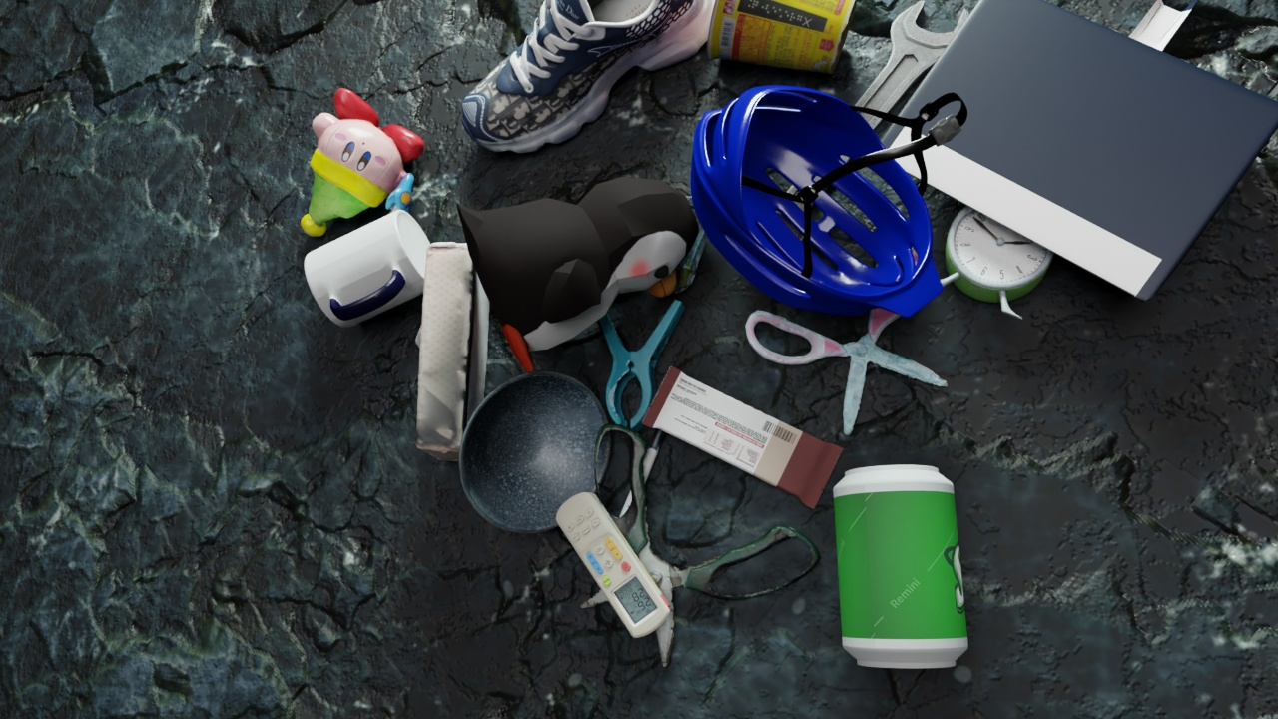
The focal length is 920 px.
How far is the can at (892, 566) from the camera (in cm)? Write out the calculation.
Edges: (892, 465), (906, 669)
True size across the line of sight ≈ 15.1 cm
Size in pixels = sqrt((906 - 892)^2 + (669 - 465)^2) = 204 px
Depth = focal length * true size / size in pixels = 920 * 15.1 / 204 = 68.1 cm
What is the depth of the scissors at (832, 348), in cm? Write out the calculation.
Edges: (745, 324), (945, 386)
True size across the line of sight ≈ 17.5 cm
Size in pixels = sqrt((945 - 745)^2 + (386 - 324)^2) = 209 px
Depth = focal length * true size / size in pixels = 920 * 17.5 / 209 = 77.0 cm
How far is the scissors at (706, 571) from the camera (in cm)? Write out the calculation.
Edges: (613, 424), (726, 600)
True size across the line of sight ≈ 17.1 cm
Size in pixels = sqrt((726 - 613)^2 + (600 - 424)^2) = 209 px
Depth = focal length * true size / size in pixels = 920 * 17.1 / 209 = 75.3 cm
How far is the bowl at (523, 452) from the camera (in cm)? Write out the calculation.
Edges: (535, 372), (535, 533)
True size across the line of sight ≈ 13.7 cm
Size in pixels = 533 - 372 = 161 px
Depth = focal length * true size / size in pixels = 920 * 13.7 / 161 = 78.3 cm
